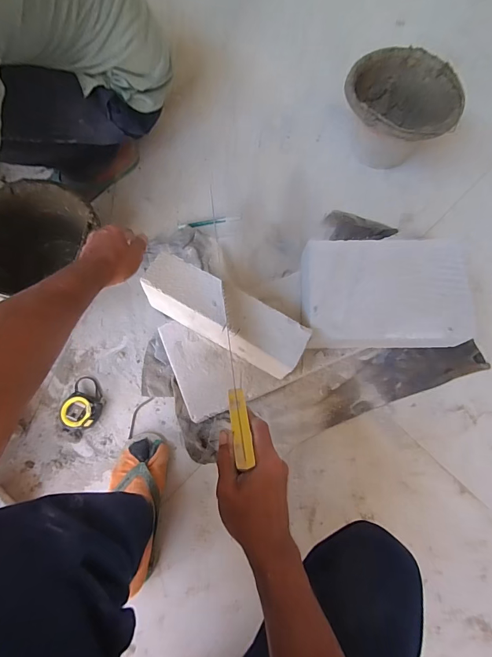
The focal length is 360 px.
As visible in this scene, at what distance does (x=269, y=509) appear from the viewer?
1.215ft

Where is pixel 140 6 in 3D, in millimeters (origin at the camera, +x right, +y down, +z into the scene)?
(-177, -539, 598)

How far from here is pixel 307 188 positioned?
2.878ft

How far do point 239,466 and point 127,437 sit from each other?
411 millimetres

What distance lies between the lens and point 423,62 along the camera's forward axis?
2.666ft

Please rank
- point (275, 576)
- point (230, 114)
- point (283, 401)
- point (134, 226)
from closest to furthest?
point (275, 576) < point (283, 401) < point (134, 226) < point (230, 114)

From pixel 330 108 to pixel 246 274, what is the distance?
1.736 ft

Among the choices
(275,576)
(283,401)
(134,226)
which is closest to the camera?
(275,576)

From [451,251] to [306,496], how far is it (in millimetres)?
544

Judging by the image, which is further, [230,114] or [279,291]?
[230,114]

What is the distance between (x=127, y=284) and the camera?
2.601ft

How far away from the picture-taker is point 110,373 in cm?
75.9

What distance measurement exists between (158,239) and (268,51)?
0.654 metres

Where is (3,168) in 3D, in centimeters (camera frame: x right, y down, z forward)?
(-60.2, -39.8, 88.8)

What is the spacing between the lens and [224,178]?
0.880 metres

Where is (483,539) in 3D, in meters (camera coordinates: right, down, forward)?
(0.448, 0.397, 0.674)

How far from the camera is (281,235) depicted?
82.1 centimetres

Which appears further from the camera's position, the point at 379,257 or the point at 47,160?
the point at 47,160

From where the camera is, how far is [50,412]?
732 millimetres

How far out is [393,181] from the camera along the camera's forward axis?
87.5 centimetres

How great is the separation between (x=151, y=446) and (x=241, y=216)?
1.790 feet

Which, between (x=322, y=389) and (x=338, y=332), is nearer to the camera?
(x=338, y=332)

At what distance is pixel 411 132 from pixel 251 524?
793mm
